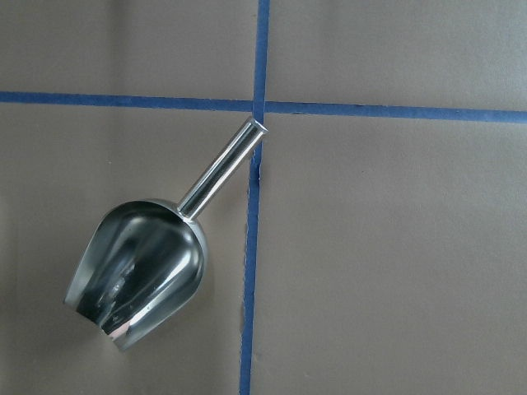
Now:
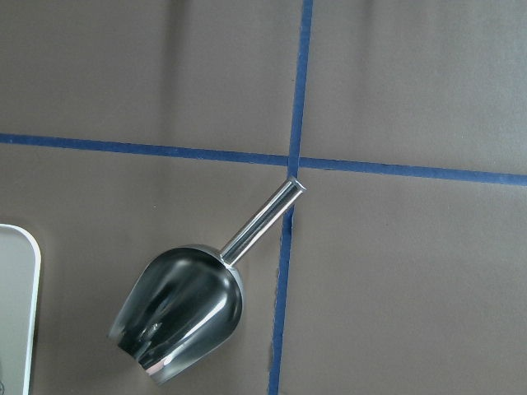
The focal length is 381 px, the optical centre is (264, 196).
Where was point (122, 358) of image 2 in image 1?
[82, 324]
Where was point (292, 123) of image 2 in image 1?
[256, 63]
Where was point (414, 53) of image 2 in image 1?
out of view
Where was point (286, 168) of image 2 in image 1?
[250, 114]
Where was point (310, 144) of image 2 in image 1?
[276, 86]
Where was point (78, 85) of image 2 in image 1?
[19, 31]
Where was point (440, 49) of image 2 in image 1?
out of view
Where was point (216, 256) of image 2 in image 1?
[173, 209]
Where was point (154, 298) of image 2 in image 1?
[111, 258]
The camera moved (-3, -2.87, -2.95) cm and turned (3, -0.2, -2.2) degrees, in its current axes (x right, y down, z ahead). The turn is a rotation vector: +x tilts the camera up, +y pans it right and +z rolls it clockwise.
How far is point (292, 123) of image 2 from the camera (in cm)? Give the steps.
Same point in image 1: (256, 63)
Lens distortion: small
With the camera's turn undone = (256, 63) rotated by (-3, 0.2, 2.2) degrees = (262, 85)
Shift in y = 85 - 123 = -38 px
Pixels from centre = 85 - 196 = -111 px
Depth = (focal length * move down - pixels from centre * move ahead) / shift = (381 * (-2.87) - (-111) * (-2.95)) / (-38) = (-1093.47 - 327.45) / (-38) = -1420.92 / (-38) = 37.4 cm
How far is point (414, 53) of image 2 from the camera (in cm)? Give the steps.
Same point in image 1: out of view, so can't triangulate
Estimated depth ~ 37.1 cm
